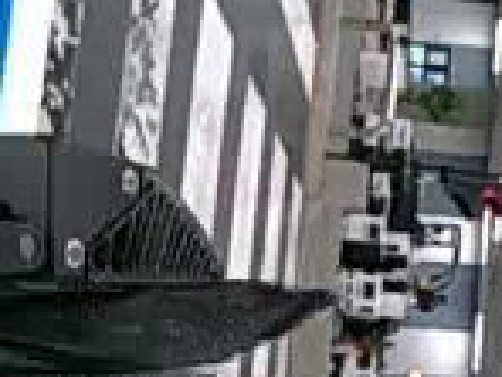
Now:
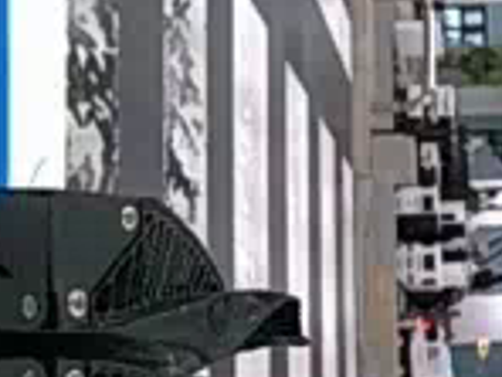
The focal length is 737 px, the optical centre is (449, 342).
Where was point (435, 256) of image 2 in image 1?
[376, 285]
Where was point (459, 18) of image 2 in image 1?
[423, 56]
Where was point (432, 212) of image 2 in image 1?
[377, 241]
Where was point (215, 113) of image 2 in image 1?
[171, 116]
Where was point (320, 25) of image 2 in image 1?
[286, 44]
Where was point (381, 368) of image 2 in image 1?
out of view
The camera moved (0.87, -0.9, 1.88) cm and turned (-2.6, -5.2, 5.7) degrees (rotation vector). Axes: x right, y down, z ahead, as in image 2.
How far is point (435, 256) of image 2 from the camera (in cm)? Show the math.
Match in image 1: (376, 285)
Lens distortion: small
With the camera's turn undone = (376, 285) rotated by (2.6, 5.2, -5.7) degrees = (436, 256)
Parallax in x = 436 − 435 = 1 px, too small to triangulate
Depth by eye ≈ 866.6 cm
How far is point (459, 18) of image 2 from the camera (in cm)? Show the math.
Match in image 1: (423, 56)
Lens distortion: small
With the camera's turn undone = (423, 56) rotated by (2.6, 5.2, -5.7) degrees = (459, 18)
Parallax in x = 459 − 459 = 0 px, too small to triangulate
Depth by eye ≈ 951.9 cm
